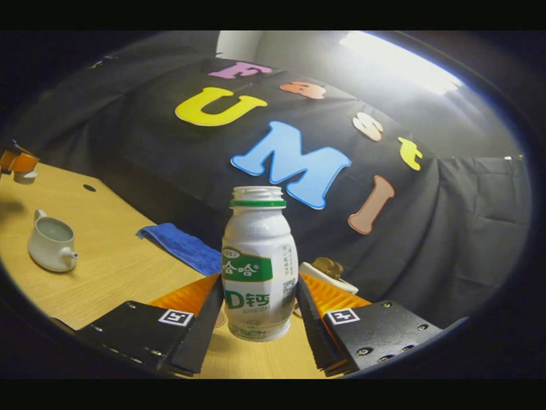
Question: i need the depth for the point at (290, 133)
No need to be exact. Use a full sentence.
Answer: From the viewpoint of this photo, the point at (290, 133) is 24 inches away.

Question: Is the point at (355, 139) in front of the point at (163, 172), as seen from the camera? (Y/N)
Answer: N

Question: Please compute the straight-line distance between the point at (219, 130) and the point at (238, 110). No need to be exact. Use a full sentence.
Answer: From the point at (219, 130) to the point at (238, 110) it is 5 inches.

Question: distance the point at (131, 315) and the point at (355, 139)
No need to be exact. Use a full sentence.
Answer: As the crow flies, the point at (131, 315) to the point at (355, 139) is 31 inches.

